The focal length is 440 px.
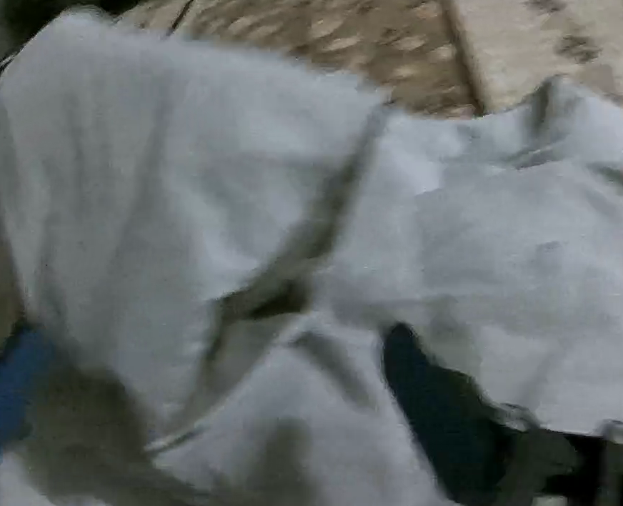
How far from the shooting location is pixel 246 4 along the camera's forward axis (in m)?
0.605

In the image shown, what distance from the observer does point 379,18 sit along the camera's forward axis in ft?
1.561

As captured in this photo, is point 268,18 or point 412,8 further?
point 268,18

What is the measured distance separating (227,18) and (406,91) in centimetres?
35.6

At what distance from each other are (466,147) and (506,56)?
177 millimetres

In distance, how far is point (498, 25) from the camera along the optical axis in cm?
42.2

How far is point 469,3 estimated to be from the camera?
46.1 cm

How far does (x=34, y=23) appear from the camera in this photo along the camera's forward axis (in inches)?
36.76

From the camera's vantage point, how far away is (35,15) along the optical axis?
0.936 meters

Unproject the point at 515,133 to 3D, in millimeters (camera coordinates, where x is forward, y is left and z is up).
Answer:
(290, -154, 81)

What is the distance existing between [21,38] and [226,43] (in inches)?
32.55

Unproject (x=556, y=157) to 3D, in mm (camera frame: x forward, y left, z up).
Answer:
(244, -160, 53)

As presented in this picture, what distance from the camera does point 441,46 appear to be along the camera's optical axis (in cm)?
41.7

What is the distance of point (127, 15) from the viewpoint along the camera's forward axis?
0.749 meters

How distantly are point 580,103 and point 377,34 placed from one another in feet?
0.898

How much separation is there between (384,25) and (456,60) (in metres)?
0.113

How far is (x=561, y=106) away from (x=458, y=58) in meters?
0.173

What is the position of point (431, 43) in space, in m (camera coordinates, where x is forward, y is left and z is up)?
(0.423, -0.140, 0.215)

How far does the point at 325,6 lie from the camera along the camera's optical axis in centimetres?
52.5
